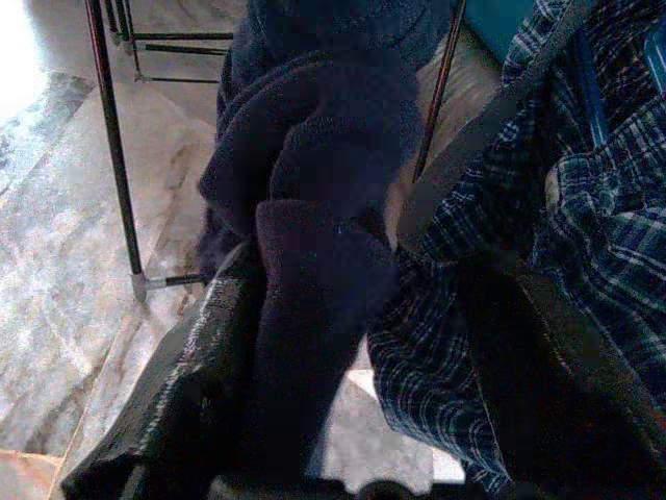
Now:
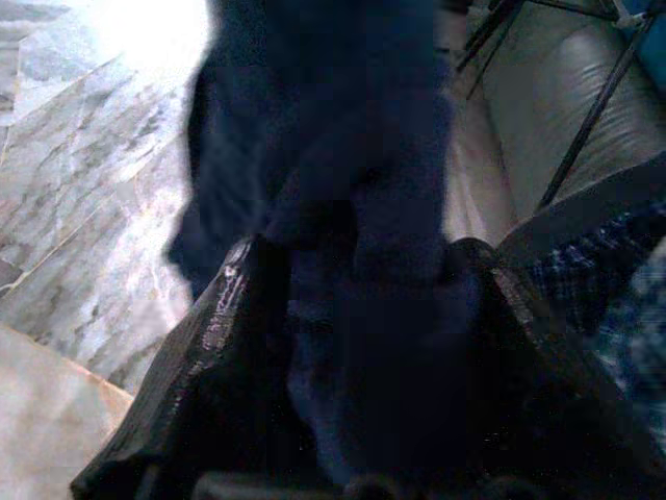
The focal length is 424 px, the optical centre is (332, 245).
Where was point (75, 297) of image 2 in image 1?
out of view
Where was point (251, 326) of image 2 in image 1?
on the gripper
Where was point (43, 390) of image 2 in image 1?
out of view
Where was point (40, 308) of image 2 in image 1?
out of view
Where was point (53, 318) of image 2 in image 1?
out of view
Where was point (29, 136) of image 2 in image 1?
out of view
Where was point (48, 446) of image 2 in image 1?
out of view
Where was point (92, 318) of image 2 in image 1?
out of view
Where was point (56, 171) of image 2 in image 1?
out of view
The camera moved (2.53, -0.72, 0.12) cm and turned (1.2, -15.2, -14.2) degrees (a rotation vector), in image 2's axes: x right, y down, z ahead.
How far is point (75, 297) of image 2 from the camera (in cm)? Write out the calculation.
Match in image 1: out of view, so can't triangulate
Depth by eye: about 75.9 cm
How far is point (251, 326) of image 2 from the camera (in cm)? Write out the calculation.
Match in image 1: it moves with the camera, so can't triangulate
Depth by eye: about 6.7 cm
